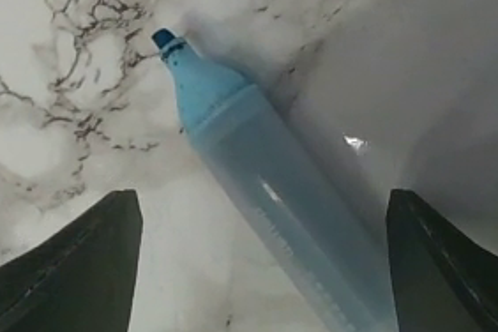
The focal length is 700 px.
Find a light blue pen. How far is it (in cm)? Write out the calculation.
Location: (264, 170)
Opposite edges: (257, 232), (326, 180)
Size in the image = sqrt((326 - 257)^2 + (232 - 180)^2) = 86 px
Real size: about 2.1 cm
Depth = focal length * real size / size in the image = 700 * 2.1 / 86 = 17.1 cm
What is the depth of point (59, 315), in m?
0.10
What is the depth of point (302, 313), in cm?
18.4
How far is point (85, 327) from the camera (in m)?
0.11
